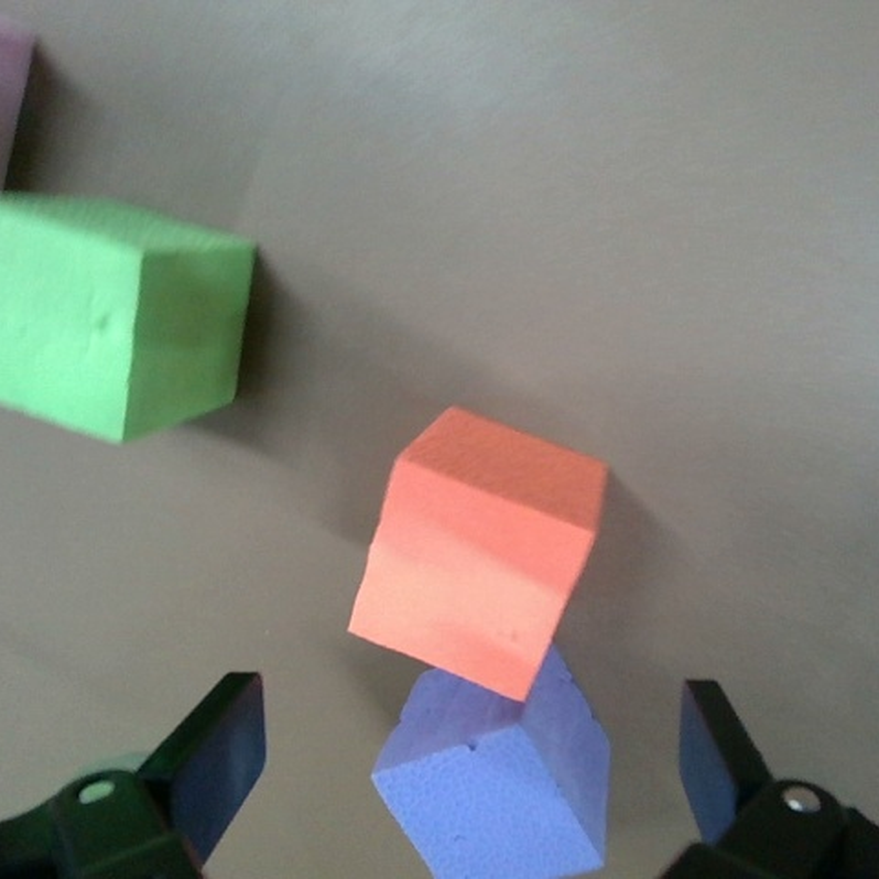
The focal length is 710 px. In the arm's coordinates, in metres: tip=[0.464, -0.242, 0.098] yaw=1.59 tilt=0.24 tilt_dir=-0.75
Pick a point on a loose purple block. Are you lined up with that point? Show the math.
Loose purple block: pixel (499, 779)
Spot straight below the gripper: (510, 617)
Offset right in the image ≈ -0.005 m
Offset up in the image ≈ -0.059 m
Image right, in the arm's axes = (cos(yaw), sin(yaw)) = (cos(1.59), sin(1.59)) = (-0.019, 1.000)
Image up, in the arm's axes = (-sin(yaw), cos(yaw)) = (-1.000, -0.019)
Move = offset right * image right + offset up * image up = -0.005 * (-0.019, 1.000) + (-0.059) * (-1.000, -0.019) = (0.059, -0.004) m
Goal = tip + move = (0.464, -0.242) + (0.059, -0.004) = (0.523, -0.246) m
Length of the move = sqrt(0.059^2 + (-0.004)^2) = 0.059 m
Lined up (within 0.02 m)? 0.059 >= 0.02, so no
